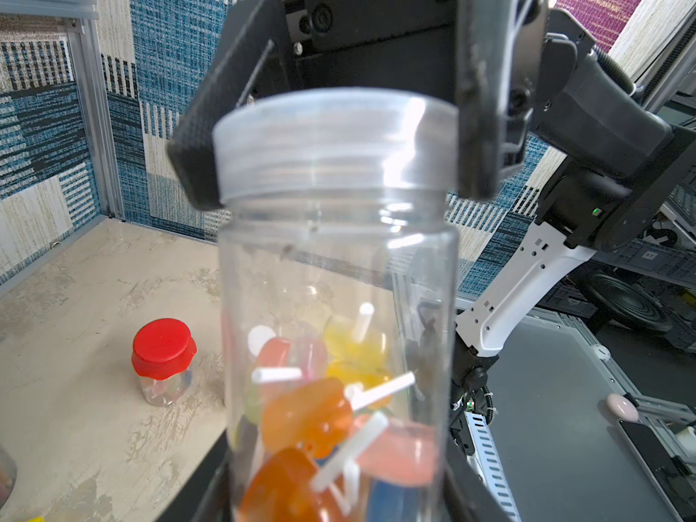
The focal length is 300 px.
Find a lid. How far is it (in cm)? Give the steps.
Pixel: (165, 348)
Edge pixels: (150, 322), (173, 374)
Span in pixels = √((173 − 150)² + (374 − 322)²) = 57 px
Real span ≈ 6.9 cm
Depth = focal length × real span ÷ span in pixels = 300 × 6.9 ÷ 57 = 36.3 cm
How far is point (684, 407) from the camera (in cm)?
66.4
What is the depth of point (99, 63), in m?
0.562
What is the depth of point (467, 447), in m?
0.475
